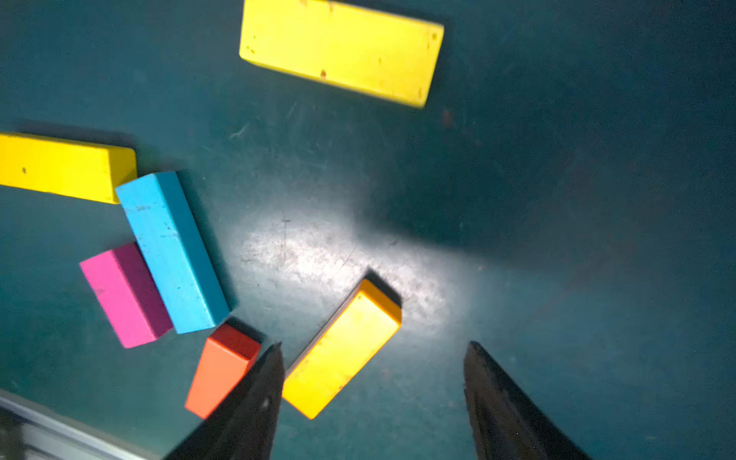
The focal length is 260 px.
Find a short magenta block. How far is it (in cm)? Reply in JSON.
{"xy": [116, 272], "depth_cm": 15.8}
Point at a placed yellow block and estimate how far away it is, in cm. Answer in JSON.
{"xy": [361, 326], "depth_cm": 14.0}
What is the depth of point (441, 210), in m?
0.134
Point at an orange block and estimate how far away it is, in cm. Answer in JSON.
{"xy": [231, 350], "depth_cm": 15.9}
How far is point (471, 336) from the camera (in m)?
0.147
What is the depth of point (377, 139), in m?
0.132
